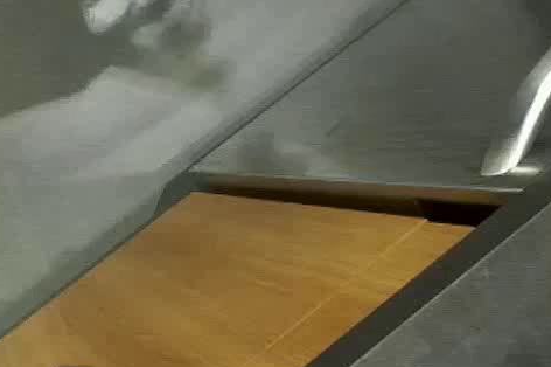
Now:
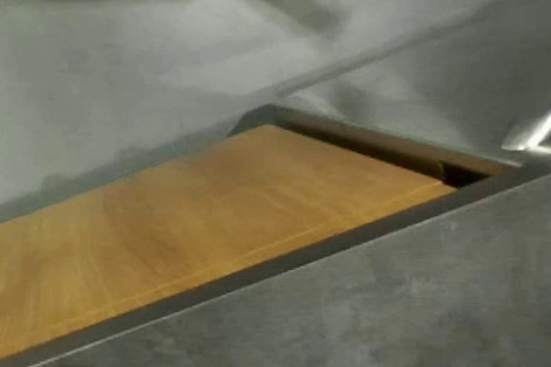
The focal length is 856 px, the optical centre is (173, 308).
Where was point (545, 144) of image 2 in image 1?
[526, 162]
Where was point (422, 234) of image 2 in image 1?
[460, 290]
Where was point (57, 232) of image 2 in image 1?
[32, 366]
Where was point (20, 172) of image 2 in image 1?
out of view
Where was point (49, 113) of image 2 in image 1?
out of view
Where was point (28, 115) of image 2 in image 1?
out of view
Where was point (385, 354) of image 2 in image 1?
out of view
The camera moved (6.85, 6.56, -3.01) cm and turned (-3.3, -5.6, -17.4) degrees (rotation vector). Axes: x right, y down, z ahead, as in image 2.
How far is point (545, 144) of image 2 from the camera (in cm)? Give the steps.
In image 1: (526, 162)
Lens distortion: small
With the camera's turn undone = (526, 162) rotated by (3.3, 5.6, 17.4) degrees = (668, 235)
Disparity in x = 668 - 545 = 123 px
Pixels from centre = 668 - 173 = 495 px
Depth = (focal length × move right - pixels from centre × move ahead) / disparity = (856 × 6.85 - 495 × (-3.01)) / 123 = (5863.6 - (-1489.95)) / 123 = 7353.55 / 123 = 59.8 cm
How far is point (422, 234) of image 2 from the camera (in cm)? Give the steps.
In image 1: (460, 290)
Lens distortion: small
With the camera's turn undone = (460, 290) rotated by (3.3, 5.6, 17.4) degrees = (555, 343)
Disparity in x = 555 - 422 = 133 px
Pixels from centre = 555 - 173 = 382 px
Depth = (focal length × move right - pixels from centre × move ahead) / disparity = (856 × 6.85 - 382 × (-3.01)) / 133 = (5863.6 - (-1149.82)) / 133 = 7013.42 / 133 = 52.7 cm
